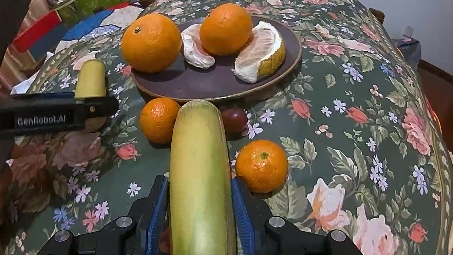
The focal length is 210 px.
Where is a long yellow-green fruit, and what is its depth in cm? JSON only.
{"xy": [203, 227], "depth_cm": 9.0}
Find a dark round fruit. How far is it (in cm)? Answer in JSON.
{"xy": [234, 117], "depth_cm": 15.0}
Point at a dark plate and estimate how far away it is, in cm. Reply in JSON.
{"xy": [182, 82], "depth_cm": 21.3}
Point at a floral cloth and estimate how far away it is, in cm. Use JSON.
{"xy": [370, 170], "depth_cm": 11.9}
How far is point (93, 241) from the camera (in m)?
0.07
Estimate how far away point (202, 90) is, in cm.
19.7
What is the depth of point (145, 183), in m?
0.14
